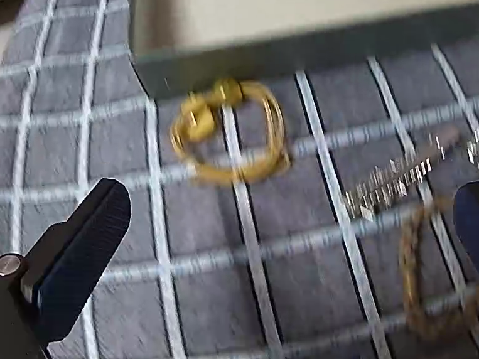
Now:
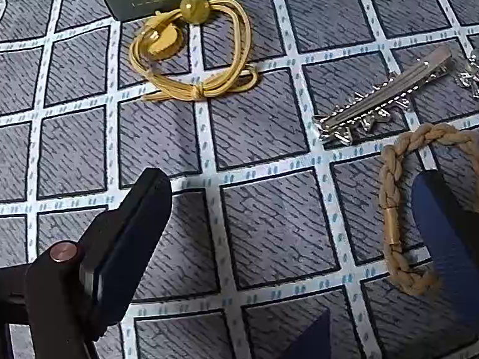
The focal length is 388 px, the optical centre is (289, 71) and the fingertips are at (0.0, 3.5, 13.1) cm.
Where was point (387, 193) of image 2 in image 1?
[405, 257]
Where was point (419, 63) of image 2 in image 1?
[430, 141]
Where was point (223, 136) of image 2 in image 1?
[262, 213]
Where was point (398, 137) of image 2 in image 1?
[414, 210]
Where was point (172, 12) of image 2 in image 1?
[205, 95]
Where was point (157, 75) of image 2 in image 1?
[199, 161]
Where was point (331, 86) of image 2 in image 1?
[354, 164]
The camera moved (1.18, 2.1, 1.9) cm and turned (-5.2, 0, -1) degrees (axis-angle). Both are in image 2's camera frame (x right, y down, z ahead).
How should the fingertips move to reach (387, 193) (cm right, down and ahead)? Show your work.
Match in image 1: (405, 257)
Lens distortion: too large to triangulate
Estimated depth ≈ 12.2 cm
Right of the camera ≈ 3.2 cm
Down from the camera ≈ 4.1 cm
From the fingertips = (right, down, depth) - fingertips = (3.2, 4.1, 12.2) - (0.0, 3.5, 13.1) = (3.2, 0.6, -0.9) cm
Would closing now pinch that exact spot? maybe
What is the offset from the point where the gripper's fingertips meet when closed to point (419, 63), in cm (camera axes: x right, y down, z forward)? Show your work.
Match in image 1: (430, 141)
Lens distortion: too large to triangulate
Estimated depth ≈ 14.8 cm
Right of the camera = (x - centre x) · depth / focal length = (419 - 289) · 14.8 / 388 = 5.0 cm
Down from the camera = (y - centre y) · depth / focal length = (63 - 71) · 14.8 / 388 = -0.3 cm
From the fingertips = (right, down, depth) - fingertips = (5.0, -0.3, 14.8) - (0.0, 3.5, 13.1) = (5.0, -3.8, 1.7) cm
Would closing now pinch that exact spot? no
